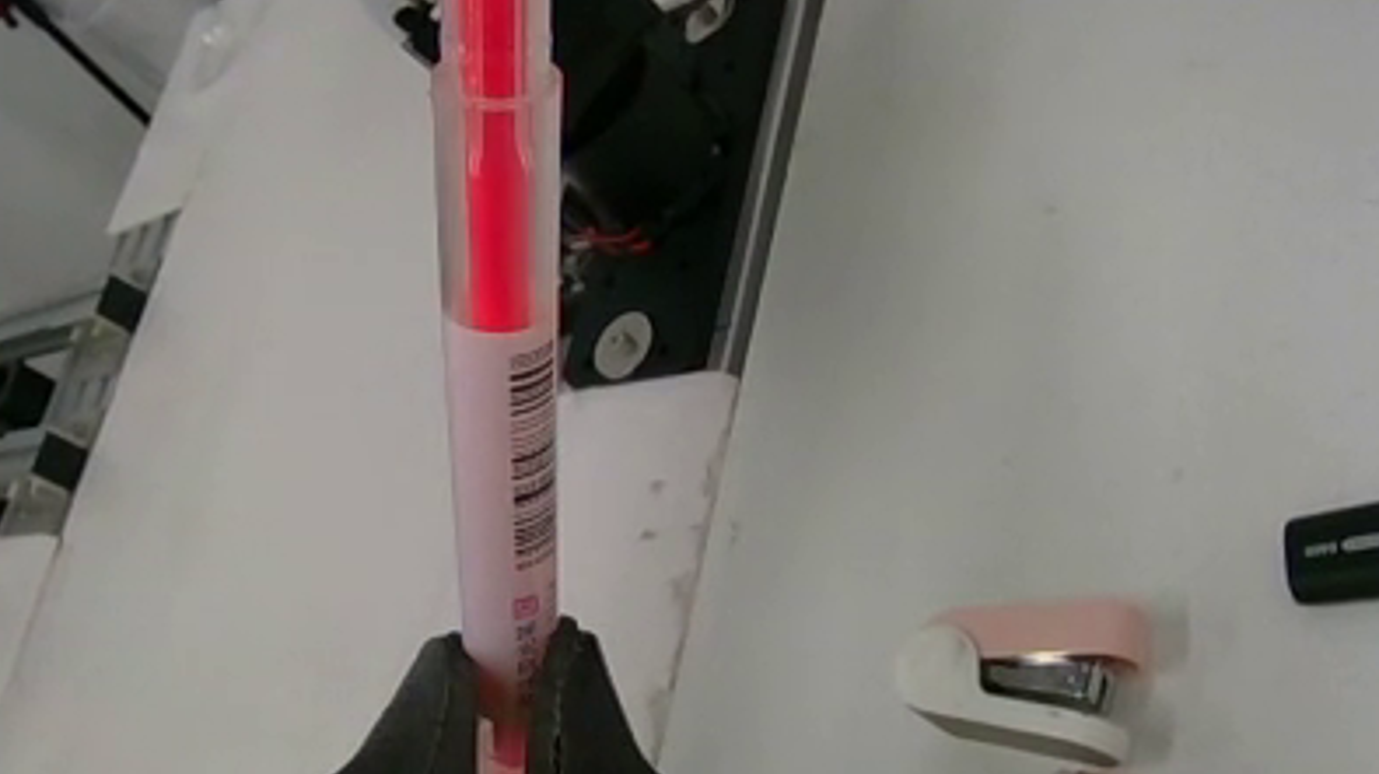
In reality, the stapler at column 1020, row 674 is 1.6 inches wide.
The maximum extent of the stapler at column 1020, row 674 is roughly 2.3 inches.
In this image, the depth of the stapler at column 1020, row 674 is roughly 15.0 inches.
